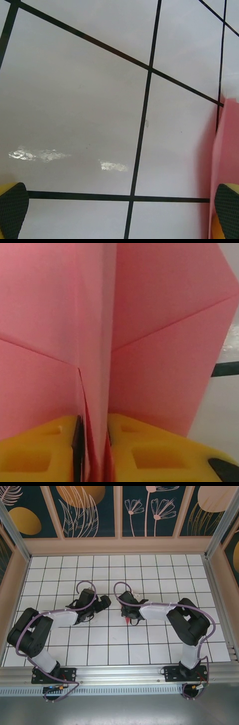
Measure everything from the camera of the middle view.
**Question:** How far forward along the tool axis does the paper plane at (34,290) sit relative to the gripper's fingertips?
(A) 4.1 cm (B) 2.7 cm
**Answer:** B

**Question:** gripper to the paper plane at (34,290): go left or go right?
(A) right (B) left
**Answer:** B

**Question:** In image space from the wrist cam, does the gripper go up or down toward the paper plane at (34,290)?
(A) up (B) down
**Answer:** A

